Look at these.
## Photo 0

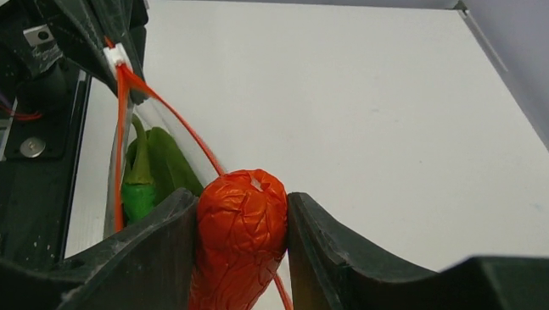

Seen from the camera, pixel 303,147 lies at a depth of 52 cm.
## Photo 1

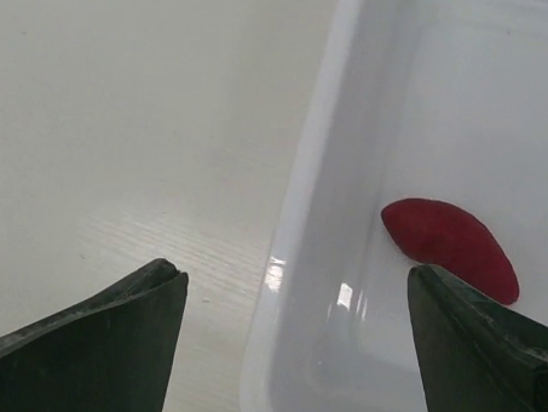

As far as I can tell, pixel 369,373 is 39 cm from the camera.
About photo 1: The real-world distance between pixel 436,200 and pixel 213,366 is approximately 21 cm.
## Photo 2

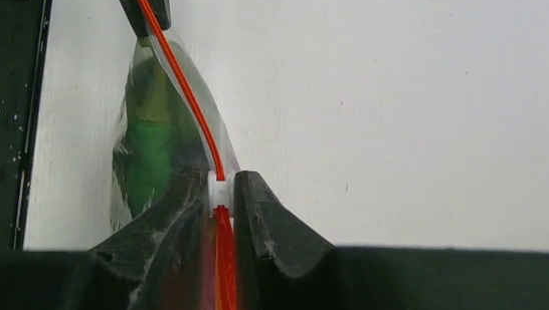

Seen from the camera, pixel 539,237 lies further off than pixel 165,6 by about 37 cm.
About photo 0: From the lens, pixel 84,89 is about 51 cm away.
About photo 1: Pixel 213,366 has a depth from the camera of 40 cm.
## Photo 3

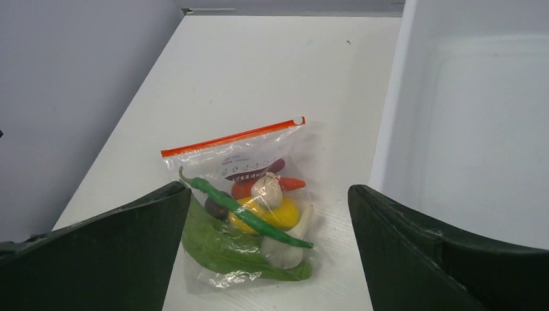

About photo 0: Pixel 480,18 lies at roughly 78 cm from the camera.
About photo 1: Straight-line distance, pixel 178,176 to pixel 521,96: 30 cm.
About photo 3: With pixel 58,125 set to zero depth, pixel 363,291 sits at -28 cm.
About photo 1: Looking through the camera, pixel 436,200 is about 39 cm away.
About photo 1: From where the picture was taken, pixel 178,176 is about 44 cm away.
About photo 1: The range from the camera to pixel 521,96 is 44 cm.
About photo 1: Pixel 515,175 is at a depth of 42 cm.
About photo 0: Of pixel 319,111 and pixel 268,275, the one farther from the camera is pixel 319,111.
